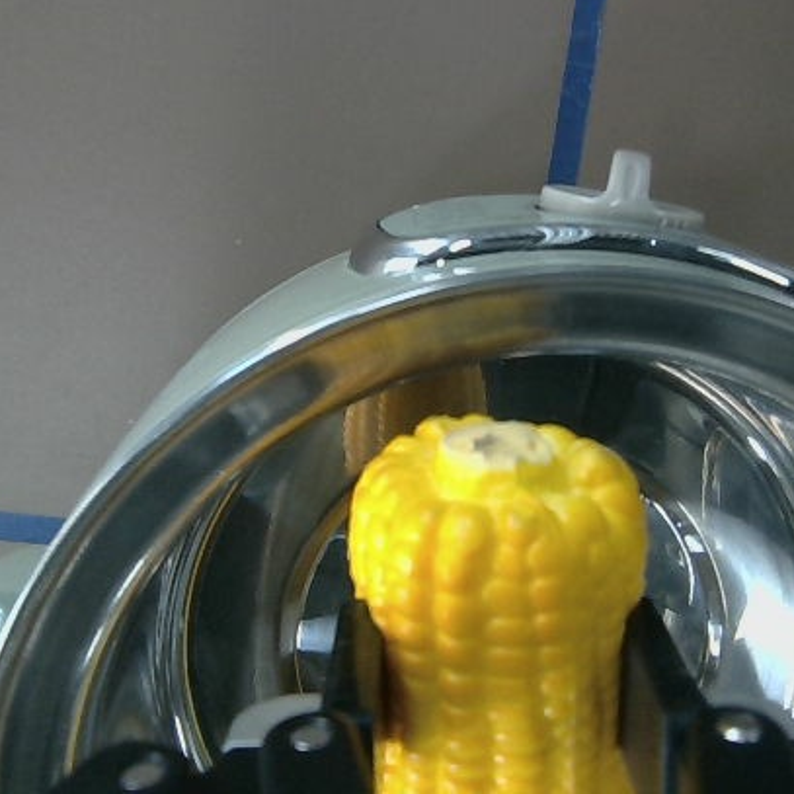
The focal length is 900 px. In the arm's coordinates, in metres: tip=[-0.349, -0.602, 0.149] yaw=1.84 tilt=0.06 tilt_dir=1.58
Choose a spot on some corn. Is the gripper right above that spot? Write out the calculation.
Corn: at (494, 531)
Where the gripper would land: (494, 652)
Offset right in the picture ≈ -0.002 m
Offset up in the picture ≈ 0.029 m
Picture right, in the arm's axes = (cos(yaw), sin(yaw)) = (cos(1.84), sin(1.84)) = (-0.266, 0.964)
Picture up, in the arm's axes = (-sin(yaw), cos(yaw)) = (-0.964, -0.266)
Move = offset right · picture right + offset up · picture up = -0.002 · (-0.266, 0.964) + 0.029 · (-0.964, -0.266) = (-0.027, -0.010) m
Goal = tip + move = (-0.349, -0.602) + (-0.027, -0.010) = (-0.376, -0.612) m
Length of the move = √((-0.027)² + (-0.010)²) = 0.029 m
Lined up (within 0.02 m)? 0.029 ≥ 0.02, so no
